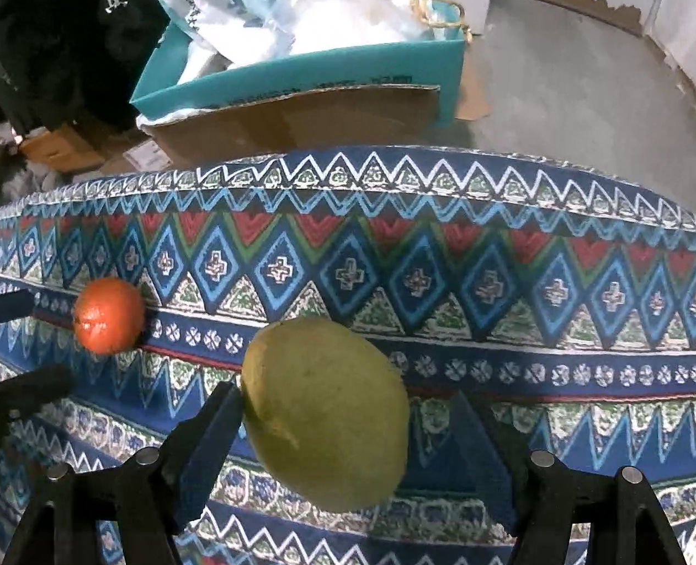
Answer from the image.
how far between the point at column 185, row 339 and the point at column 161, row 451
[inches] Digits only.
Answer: 4.7
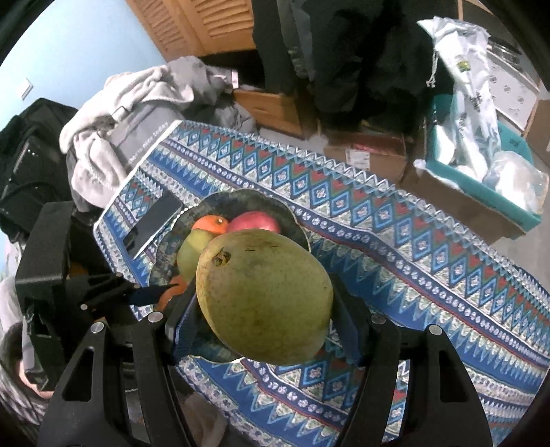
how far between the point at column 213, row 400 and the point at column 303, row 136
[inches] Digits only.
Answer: 34.6
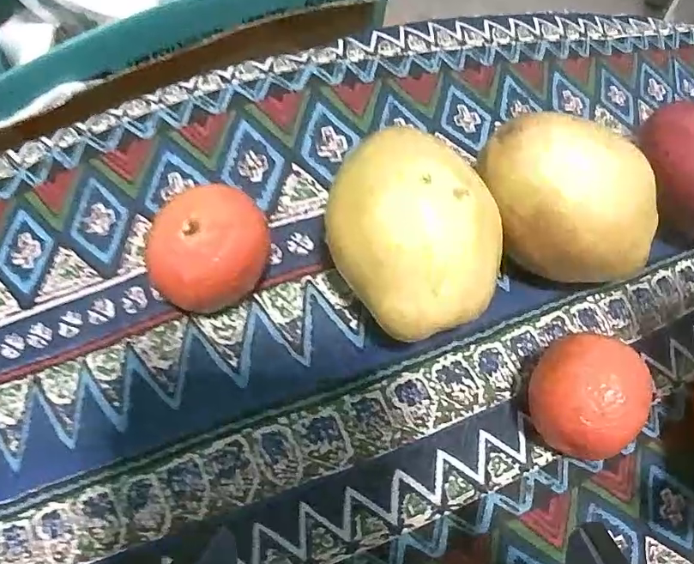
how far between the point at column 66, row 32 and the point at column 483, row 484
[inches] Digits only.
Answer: 18.2
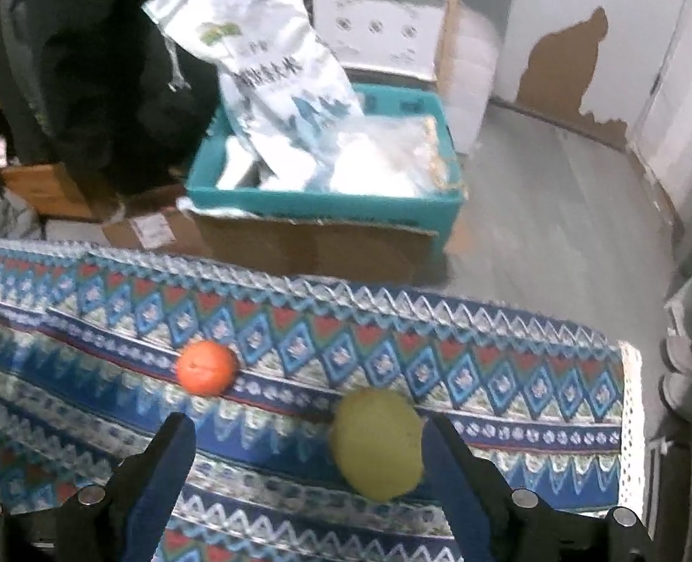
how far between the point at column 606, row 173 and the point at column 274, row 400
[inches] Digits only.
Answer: 58.1
